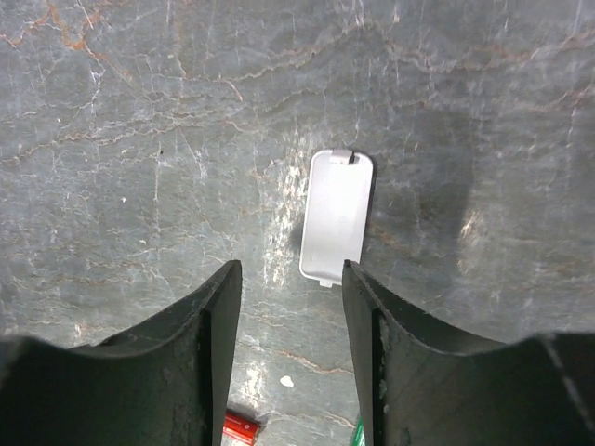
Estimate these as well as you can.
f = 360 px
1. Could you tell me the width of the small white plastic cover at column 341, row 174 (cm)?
2.8 cm.
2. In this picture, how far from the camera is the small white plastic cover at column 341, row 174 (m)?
0.161 m.
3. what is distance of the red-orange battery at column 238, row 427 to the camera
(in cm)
20.3 cm.
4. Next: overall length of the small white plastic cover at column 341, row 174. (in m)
0.063 m.
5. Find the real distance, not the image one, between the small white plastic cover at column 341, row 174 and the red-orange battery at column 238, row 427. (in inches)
6.0 in.
